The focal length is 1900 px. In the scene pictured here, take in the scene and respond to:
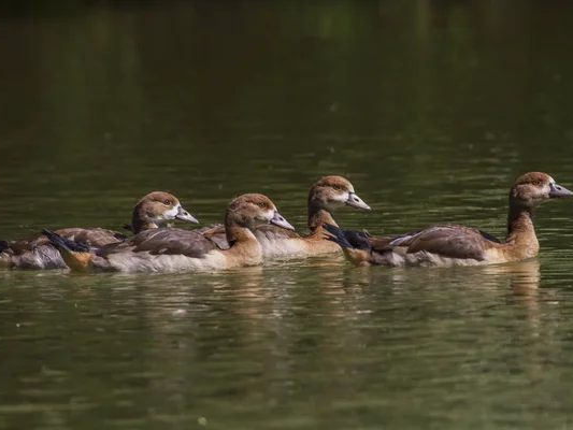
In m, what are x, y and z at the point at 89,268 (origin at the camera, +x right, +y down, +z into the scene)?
(-2.09, 0.56, 20.18)

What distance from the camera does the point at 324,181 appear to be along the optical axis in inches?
903

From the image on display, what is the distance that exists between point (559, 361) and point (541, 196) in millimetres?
6145

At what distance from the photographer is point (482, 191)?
25456 mm

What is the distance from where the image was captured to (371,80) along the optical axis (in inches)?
1736

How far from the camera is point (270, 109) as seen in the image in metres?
39.1

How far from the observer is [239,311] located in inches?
685

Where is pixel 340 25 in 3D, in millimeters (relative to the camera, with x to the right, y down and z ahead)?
(1644, -5803, 58118)

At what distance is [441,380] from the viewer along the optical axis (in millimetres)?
14338

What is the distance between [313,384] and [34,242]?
6.97 m

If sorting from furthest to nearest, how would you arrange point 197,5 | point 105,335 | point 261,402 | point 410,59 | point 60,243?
point 197,5 > point 410,59 > point 60,243 > point 105,335 > point 261,402

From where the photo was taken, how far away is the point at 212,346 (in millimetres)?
15777

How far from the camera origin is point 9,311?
696 inches

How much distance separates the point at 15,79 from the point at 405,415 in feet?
112

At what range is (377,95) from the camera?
134 ft

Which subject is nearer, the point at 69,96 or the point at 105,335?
the point at 105,335

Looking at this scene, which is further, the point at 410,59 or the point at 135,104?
the point at 410,59

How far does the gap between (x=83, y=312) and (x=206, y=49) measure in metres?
35.6

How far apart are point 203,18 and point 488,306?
46208mm

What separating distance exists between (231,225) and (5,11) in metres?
43.9

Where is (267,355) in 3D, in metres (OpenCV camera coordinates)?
(-0.16, 1.13, 15.36)

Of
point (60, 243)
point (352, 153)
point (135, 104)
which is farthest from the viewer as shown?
point (135, 104)

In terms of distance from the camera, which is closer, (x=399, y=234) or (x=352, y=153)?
(x=399, y=234)
